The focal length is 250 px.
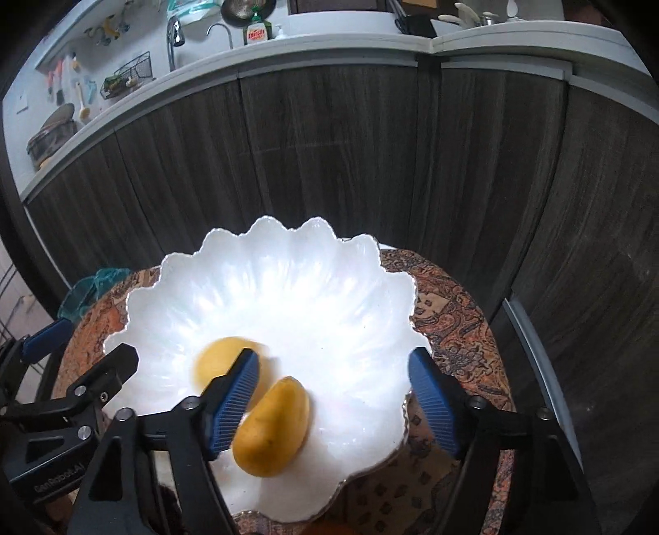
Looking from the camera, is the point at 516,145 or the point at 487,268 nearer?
the point at 516,145

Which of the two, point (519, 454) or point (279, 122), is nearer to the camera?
point (519, 454)

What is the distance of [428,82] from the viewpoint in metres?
0.41

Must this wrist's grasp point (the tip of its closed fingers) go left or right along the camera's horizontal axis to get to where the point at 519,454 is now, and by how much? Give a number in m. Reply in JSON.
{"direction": "right", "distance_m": 0.058}

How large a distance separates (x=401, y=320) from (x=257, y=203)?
1.851 ft

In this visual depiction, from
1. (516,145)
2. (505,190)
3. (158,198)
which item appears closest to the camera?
(516,145)

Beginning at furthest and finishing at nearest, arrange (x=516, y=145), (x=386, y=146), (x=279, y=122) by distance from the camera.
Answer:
(x=386, y=146), (x=279, y=122), (x=516, y=145)

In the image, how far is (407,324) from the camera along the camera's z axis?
0.578 ft

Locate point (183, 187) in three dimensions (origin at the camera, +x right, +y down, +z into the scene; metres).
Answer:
(-0.407, -0.260, 0.571)

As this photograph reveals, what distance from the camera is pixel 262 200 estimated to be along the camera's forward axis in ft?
2.05

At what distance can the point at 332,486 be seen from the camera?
10.7cm

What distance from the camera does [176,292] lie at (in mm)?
246

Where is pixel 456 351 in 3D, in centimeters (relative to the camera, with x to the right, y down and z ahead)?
(11.7, 6.5, 21.6)

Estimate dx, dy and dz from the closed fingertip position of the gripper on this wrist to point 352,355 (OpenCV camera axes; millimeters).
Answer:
(15, 24, 79)

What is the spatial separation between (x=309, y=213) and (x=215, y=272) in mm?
433

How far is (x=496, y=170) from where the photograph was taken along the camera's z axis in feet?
1.00

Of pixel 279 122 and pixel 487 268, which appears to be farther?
pixel 279 122

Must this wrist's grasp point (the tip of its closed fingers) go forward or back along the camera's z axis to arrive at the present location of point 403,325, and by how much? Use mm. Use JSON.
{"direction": "forward", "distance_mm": 51}

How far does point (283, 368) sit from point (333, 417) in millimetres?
66

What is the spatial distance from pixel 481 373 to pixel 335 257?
0.18m

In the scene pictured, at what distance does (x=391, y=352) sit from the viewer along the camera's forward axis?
177mm

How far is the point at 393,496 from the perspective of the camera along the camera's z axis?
13.3cm

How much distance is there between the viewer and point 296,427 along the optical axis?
0.478ft

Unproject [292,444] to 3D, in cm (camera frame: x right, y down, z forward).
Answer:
(-2.6, 10.2, 13.7)

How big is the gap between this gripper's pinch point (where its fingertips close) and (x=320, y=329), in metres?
0.11

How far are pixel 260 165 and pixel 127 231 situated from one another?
0.54m

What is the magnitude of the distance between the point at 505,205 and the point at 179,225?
0.80m
